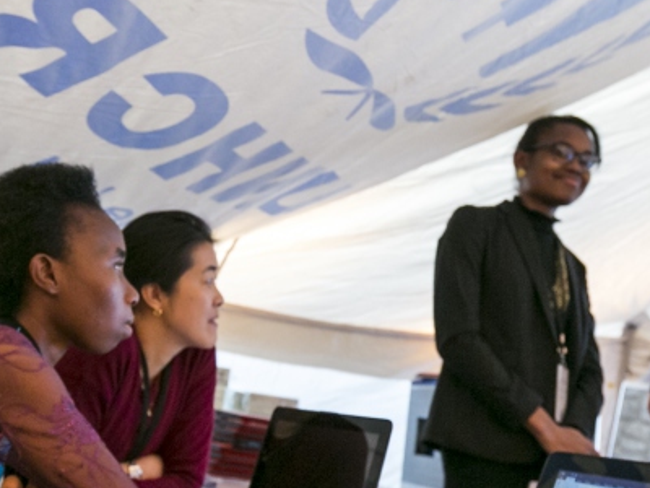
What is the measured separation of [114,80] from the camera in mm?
2694

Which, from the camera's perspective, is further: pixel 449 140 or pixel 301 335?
pixel 301 335

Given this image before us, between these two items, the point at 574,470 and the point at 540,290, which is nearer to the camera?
the point at 574,470

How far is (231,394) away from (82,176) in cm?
231

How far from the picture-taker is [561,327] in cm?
287

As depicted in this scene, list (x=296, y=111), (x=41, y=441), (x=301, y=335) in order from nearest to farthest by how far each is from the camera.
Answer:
(x=41, y=441)
(x=296, y=111)
(x=301, y=335)

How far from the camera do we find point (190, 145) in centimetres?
317

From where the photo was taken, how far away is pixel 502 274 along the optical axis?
2.81 m

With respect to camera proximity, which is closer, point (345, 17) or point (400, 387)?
point (345, 17)

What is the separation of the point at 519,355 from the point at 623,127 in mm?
2001

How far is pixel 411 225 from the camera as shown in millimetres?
4669

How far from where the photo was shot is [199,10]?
2541mm

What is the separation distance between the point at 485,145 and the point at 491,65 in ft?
2.84

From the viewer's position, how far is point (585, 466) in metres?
1.57

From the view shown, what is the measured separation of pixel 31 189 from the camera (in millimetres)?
1968

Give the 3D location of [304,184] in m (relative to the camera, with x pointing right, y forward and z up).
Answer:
(-0.07, 3.78, 0.20)

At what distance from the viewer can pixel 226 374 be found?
4.37 meters

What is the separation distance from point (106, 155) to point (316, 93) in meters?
0.61

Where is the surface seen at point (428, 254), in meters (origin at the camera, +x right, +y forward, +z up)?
(0.44, 4.92, -0.05)

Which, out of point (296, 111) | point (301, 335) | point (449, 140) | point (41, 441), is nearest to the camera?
point (41, 441)

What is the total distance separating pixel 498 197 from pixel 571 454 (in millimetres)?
3136

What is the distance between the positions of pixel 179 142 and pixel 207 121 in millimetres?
128

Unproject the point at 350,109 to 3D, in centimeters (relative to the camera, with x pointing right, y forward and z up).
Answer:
(7, 326, 39)
